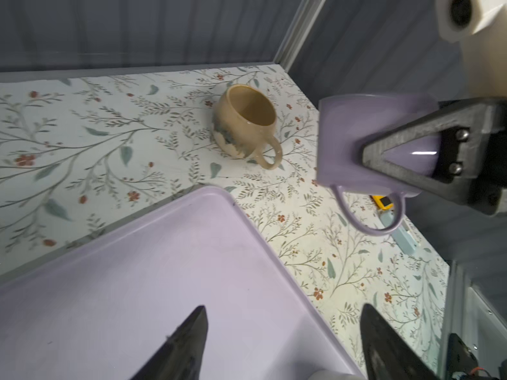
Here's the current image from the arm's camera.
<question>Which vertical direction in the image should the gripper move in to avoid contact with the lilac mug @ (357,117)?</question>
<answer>Down</answer>
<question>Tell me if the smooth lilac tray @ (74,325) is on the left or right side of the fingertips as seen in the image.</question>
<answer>Left</answer>
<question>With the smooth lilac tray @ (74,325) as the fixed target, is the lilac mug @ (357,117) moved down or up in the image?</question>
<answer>Down</answer>
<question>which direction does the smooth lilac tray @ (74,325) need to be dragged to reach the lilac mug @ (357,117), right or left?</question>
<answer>Right</answer>
